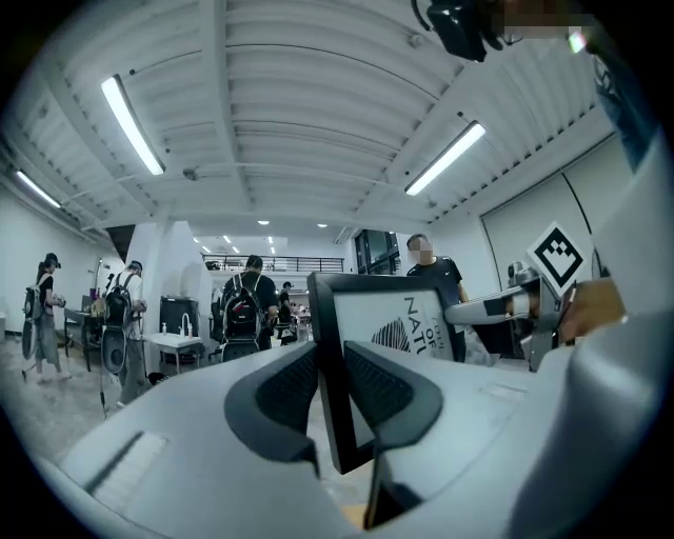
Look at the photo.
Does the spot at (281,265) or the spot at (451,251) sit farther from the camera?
spot at (281,265)

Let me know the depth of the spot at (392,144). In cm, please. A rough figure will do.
154

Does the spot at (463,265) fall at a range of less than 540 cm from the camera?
Yep

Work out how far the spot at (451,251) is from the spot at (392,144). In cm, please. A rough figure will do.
262

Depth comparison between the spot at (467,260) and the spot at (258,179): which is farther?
spot at (467,260)

